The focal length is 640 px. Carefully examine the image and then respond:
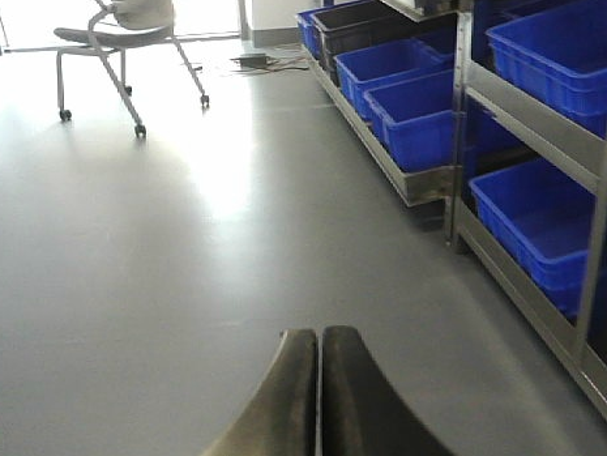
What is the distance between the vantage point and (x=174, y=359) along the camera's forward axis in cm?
159.6

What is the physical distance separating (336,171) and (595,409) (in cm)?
138.7

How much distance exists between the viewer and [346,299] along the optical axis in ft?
5.83

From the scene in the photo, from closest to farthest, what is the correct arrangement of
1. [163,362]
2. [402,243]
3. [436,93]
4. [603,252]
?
1. [603,252]
2. [163,362]
3. [402,243]
4. [436,93]

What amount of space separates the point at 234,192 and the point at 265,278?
0.61 m

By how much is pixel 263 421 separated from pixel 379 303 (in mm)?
1686

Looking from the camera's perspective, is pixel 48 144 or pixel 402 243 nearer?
pixel 402 243

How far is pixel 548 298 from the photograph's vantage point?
144.2cm

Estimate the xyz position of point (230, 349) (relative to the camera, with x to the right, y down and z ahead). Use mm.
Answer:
(-180, 301, 1617)

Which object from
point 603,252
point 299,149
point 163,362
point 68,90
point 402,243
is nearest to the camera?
point 603,252

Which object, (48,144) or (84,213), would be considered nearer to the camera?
(84,213)

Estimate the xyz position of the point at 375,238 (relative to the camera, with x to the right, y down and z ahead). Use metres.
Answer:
(0.229, 0.033, 2.053)

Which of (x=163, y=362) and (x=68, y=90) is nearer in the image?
(x=163, y=362)

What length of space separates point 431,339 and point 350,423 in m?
1.57

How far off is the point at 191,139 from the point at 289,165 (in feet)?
1.87

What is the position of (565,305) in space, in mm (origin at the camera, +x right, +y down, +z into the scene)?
(565, 166, 1396)

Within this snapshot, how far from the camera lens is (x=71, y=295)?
1.88 meters

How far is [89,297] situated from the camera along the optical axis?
1.86m

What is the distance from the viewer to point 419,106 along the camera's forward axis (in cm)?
220.8

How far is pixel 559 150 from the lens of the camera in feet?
4.20

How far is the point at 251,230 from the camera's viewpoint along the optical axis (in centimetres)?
215.0

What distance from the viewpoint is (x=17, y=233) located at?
222.5 centimetres

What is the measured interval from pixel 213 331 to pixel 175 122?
5.577 feet
